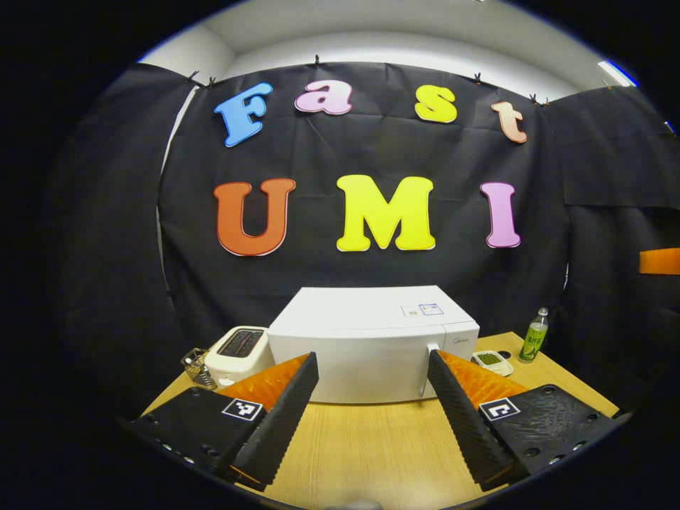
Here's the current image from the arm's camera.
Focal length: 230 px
By my estimate, the green bottle seen at column 533, row 336 is 39 cm from the camera.
From the lens, the white toaster seen at column 238, row 353 is about 41 cm away.
The camera sees the white box-shaped microwave oven seen at column 373, row 345 at a depth of 35 cm.
Along the camera's viewing axis, the point at column 255, row 341 is 46 cm out.
The point at column 336, row 263 appears at a camera distance of 74 cm.
The point at column 200, row 300 sits 75 cm from the camera.
Relative to the camera, the point at column 464, row 217 sits at a depth of 69 cm.
